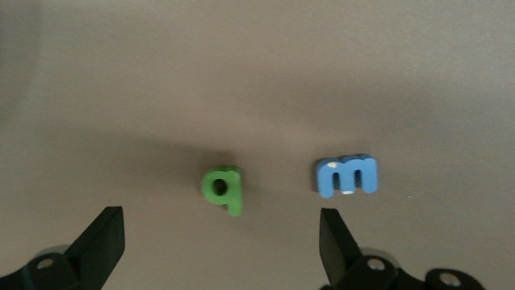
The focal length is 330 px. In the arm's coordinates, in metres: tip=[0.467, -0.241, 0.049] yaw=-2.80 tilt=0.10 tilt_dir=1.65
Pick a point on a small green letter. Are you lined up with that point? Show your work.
Small green letter: pixel (224, 188)
Going straight down, the gripper lands at: (228, 185)
Error right in the image ≈ -0.003 m
Error up in the image ≈ -0.005 m
Image right, in the arm's axes = (cos(yaw), sin(yaw)) = (cos(-2.80), sin(-2.80)) = (-0.942, -0.335)
Image up, in the arm's axes = (-sin(yaw), cos(yaw)) = (0.335, -0.942)
Move = error right · image right + error up · image up = -0.003 · (-0.942, -0.335) + (-0.005) · (0.335, -0.942) = (0.001, 0.006) m
Goal = tip + move = (0.467, -0.241) + (0.001, 0.006) = (0.468, -0.235) m
Distance to move = √(0.001² + 0.006²) = 0.006 m
Lined up (within 0.02 m)? 0.006 < 0.02, so yes
